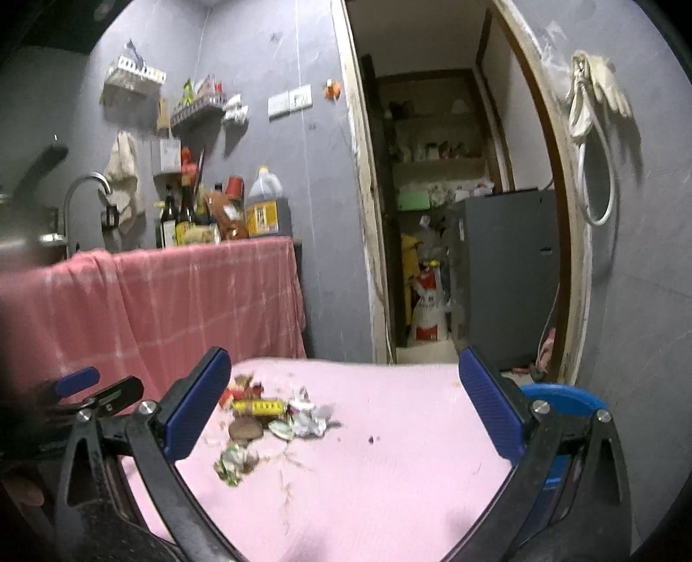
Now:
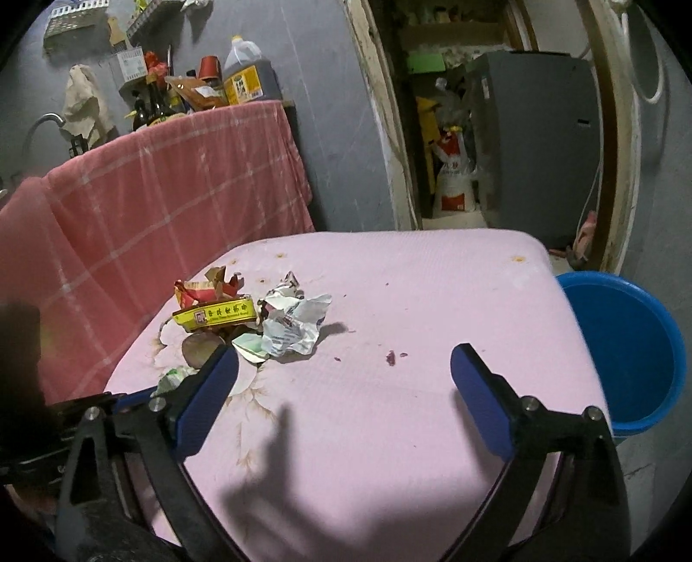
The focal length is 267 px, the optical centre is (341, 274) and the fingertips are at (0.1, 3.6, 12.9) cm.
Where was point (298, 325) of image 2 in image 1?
[315, 419]
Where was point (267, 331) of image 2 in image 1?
[298, 420]
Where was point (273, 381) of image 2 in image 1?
[299, 449]
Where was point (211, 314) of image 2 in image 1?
[256, 407]
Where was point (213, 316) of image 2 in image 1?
[257, 408]
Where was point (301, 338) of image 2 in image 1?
[317, 426]
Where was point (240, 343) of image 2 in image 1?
[274, 427]
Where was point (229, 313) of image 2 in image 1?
[268, 408]
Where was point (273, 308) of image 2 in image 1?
[296, 409]
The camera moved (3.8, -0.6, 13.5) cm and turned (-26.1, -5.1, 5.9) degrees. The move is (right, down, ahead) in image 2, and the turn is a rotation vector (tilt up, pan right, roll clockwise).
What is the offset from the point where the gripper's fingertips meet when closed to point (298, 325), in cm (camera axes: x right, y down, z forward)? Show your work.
Same point in image 1: (315, 419)
Lens distortion: significant, but it mostly cancels in the depth
With the camera's turn undone = (315, 419) rotated by (26.1, 5.1, -5.9) degrees = (348, 286)
Parallax in x = 348 - 298 = 50 px
Pixels from centre = 348 - 341 = 7 px
Depth = (focal length * move right - pixels from centre * move ahead) / parallax = (267 * 3.8 - 7 * 13.5) / 50 = (1014.6 - 94.5) / 50 = 920.1 / 50 = 18.4 cm
Right of the camera = (x - centre x) * depth / focal length = (298 - 341) * 18.4 / 267 = -3.0 cm
Down from the camera = (y - centre y) * depth / focal length = (325 - 274) * 18.4 / 267 = 3.5 cm
From the fingertips = (right, down, depth) - fingertips = (-3.0, 3.5, 18.4) - (0.1, 3.6, 12.9) = (-3.1, -0.1, 5.5) cm
Would the fingertips close on that exact spot? no
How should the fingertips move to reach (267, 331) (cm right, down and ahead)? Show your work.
Same point in image 1: (298, 420)
Lens distortion: significant, but it mostly cancels in the depth
With the camera's turn undone = (298, 420) rotated by (26.1, 5.1, -5.9) degrees = (334, 287)
Parallax in x = 334 - 267 = 67 px
Pixels from centre = 334 - 341 = -7 px
Depth = (focal length * move right - pixels from centre * move ahead) / parallax = (267 * 3.8 - (-7) * 13.5) / 67 = (1014.6 - (-94.5)) / 67 = 1109.1 / 67 = 16.6 cm
Right of the camera ≈ -4.8 cm
Down from the camera ≈ 3.7 cm
From the fingertips = (right, down, depth) - fingertips = (-4.8, 3.7, 16.6) - (0.1, 3.6, 12.9) = (-4.9, 0.1, 3.7) cm
Would the fingertips close on that exact spot? no
